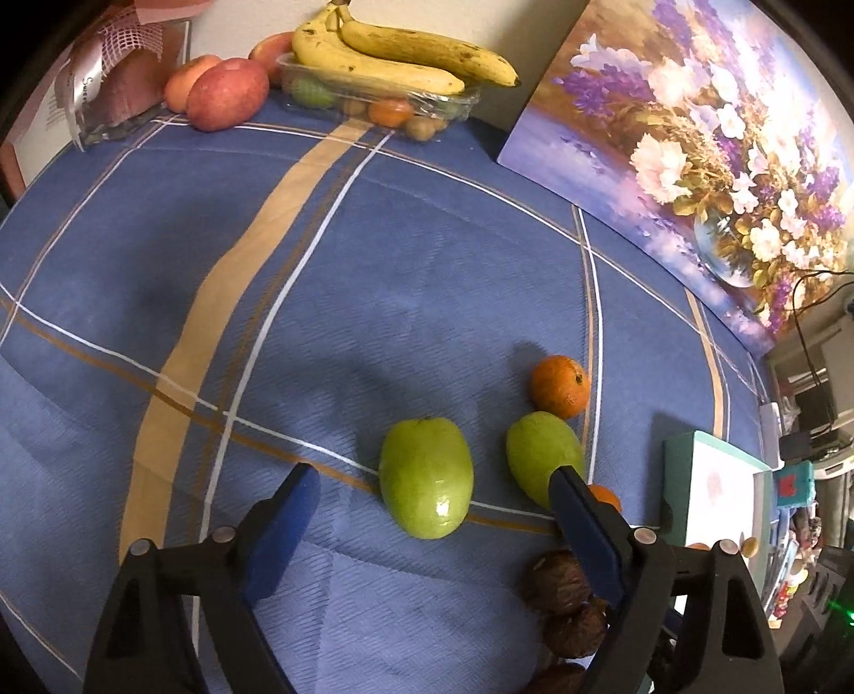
<question>Pulled directly away from the camera, would the green fruit @ column 425, row 458 lead the way ahead of the flower painting @ column 641, row 146?</question>
<answer>No</answer>
<question>Suppose the green fruit @ column 425, row 458 was accidentally set down in the orange @ column 559, row 379's spot. To return it, should it go left or right in this view?</question>
<answer>Left</answer>
<question>Is pulling the flower painting @ column 641, row 146 to the right in the photo a way to move it away from the green fruit @ column 425, row 458?</question>
<answer>Yes</answer>
<question>Would the lens need a longer focus distance for the green fruit @ column 425, row 458 than for the flower painting @ column 641, row 146?</question>
<answer>No</answer>
<question>If this photo were rotated 90 degrees counterclockwise, would the flower painting @ column 641, row 146 end up nearer the top or bottom?</question>
<answer>Top</answer>
